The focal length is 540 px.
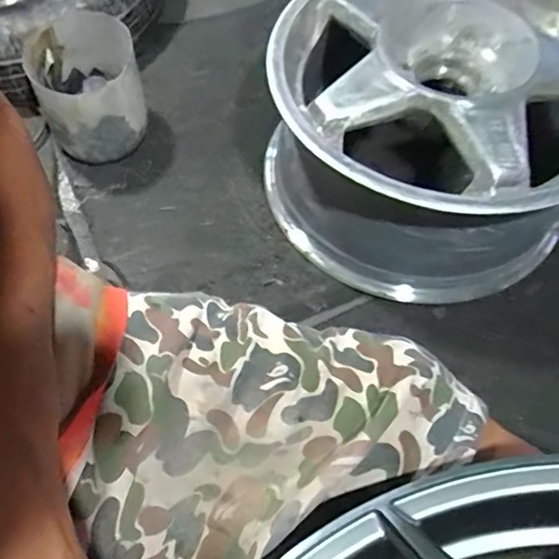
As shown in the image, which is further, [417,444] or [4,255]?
[417,444]

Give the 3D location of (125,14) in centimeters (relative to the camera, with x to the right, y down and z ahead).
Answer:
(-24.8, -41.9, 88.4)

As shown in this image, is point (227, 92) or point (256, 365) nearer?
point (256, 365)

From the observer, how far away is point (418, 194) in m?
0.578

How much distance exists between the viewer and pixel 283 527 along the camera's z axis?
0.369 meters

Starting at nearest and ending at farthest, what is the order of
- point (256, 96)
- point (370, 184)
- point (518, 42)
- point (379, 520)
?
point (379, 520) → point (370, 184) → point (518, 42) → point (256, 96)

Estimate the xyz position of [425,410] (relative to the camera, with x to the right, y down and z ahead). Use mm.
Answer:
(108, 98, 407)

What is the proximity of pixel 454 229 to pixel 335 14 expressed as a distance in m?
0.327

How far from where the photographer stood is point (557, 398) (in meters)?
0.699

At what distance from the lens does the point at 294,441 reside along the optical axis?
38.6 centimetres

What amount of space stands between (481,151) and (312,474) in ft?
1.274

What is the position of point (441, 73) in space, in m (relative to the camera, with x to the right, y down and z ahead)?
(0.205, -0.263, 0.743)

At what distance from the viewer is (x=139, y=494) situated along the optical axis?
366 mm

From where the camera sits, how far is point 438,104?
62.0 cm

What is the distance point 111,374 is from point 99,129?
516 mm

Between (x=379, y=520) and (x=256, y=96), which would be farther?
(x=256, y=96)

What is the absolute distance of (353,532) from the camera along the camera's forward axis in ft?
1.177

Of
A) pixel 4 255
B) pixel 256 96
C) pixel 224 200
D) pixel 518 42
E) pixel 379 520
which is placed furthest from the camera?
pixel 256 96

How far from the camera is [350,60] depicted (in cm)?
76.0

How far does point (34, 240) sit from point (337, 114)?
1.450 feet

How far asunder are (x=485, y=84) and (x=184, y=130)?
1.491ft

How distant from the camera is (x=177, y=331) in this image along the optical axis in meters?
0.393

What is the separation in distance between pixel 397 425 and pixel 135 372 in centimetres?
19.4
